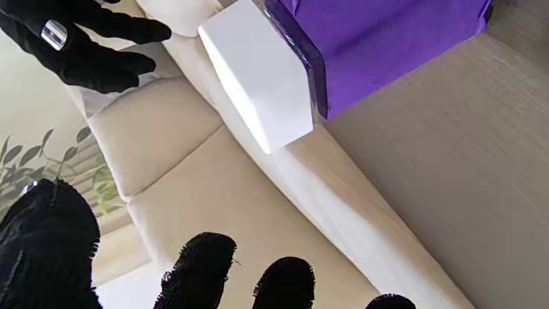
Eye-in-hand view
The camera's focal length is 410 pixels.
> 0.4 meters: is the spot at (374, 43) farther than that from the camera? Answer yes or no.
no
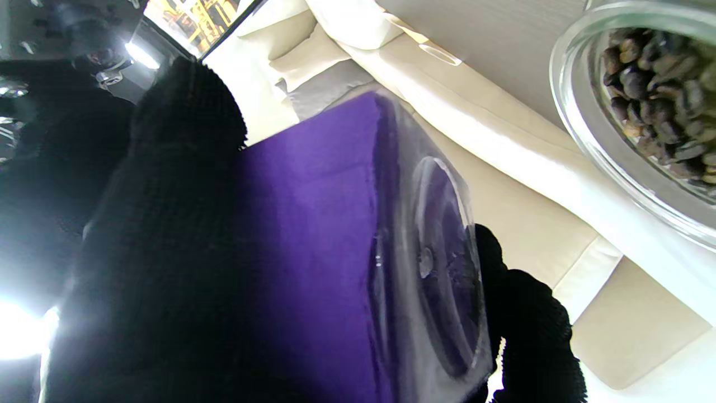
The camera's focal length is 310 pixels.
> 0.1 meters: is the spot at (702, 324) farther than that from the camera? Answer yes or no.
yes
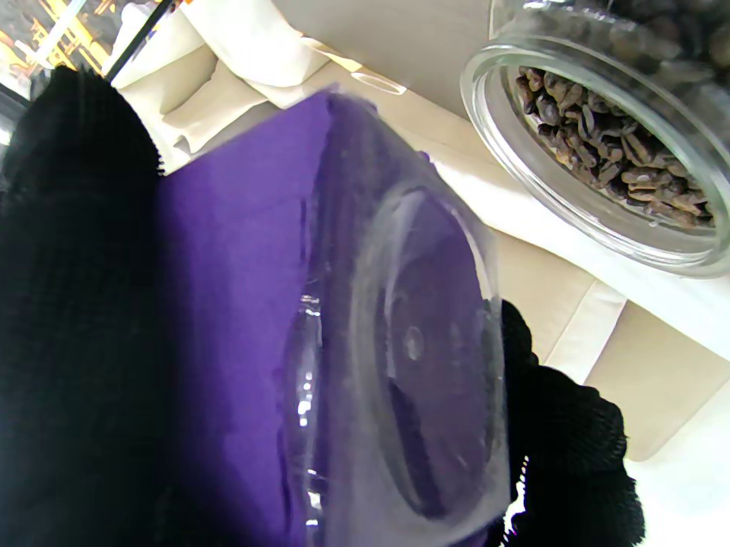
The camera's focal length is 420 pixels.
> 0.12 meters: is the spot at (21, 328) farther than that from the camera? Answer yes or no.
no
